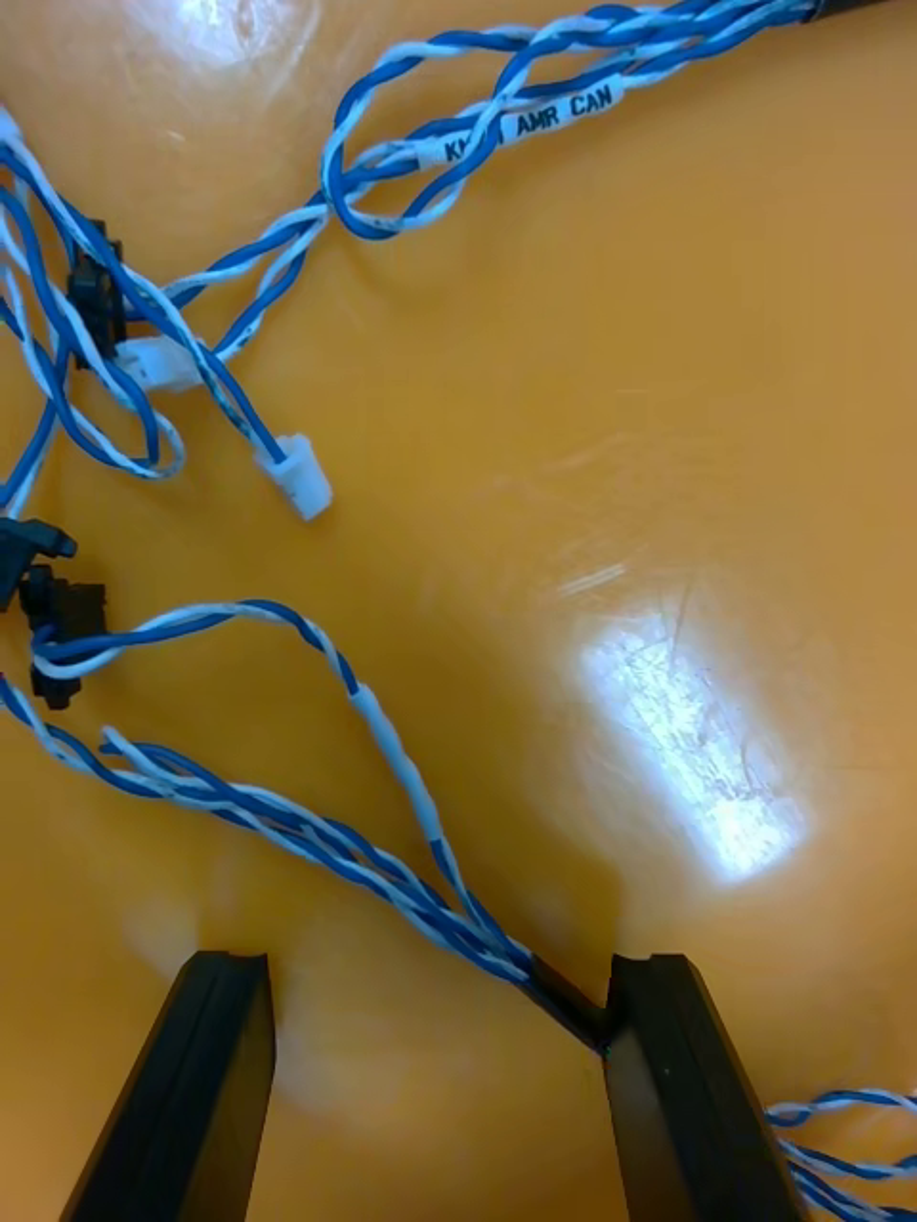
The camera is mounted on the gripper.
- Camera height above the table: 3.6 in.
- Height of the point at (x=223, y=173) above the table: 0.0 in.
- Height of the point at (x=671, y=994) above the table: 0.7 in.
